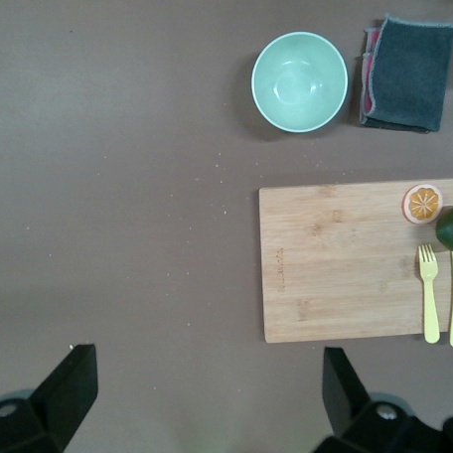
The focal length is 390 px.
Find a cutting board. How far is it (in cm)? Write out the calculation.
Pixel: (356, 264)
Edges: (372, 183), (379, 336)
Size in pixels = √((379 − 372)² + (336 − 183)²) = 153 px
True size ≈ 23.7 cm
Depth = focal length × true size / size in pixels = 390 × 23.7 / 153 = 60.4 cm
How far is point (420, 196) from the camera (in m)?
0.541
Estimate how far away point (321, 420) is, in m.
0.627
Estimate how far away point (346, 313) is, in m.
0.579
